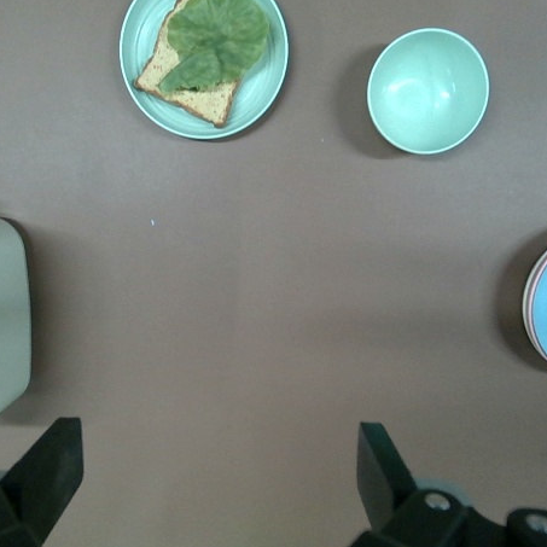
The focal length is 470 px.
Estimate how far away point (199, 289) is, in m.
0.614
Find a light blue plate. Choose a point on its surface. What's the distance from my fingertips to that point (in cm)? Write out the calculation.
Where the fingertips would meet: pixel (220, 447), depth: about 16.4 cm
Light blue plate: pixel (153, 3), depth: about 55.2 cm
Ahead = object depth - fingertip depth = 55.2 - 16.4 = 38.8 cm
Right of the fingertips: about -10.4 cm
Down from the fingertips: about -38.1 cm
Distance = sqrt(ahead^2 + right^2 + down^2) = sqrt(38.8^2 + (-10.4)^2 + (-38.1)^2) = 55.4 cm
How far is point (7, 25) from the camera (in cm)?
57.1
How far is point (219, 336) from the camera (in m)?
0.623
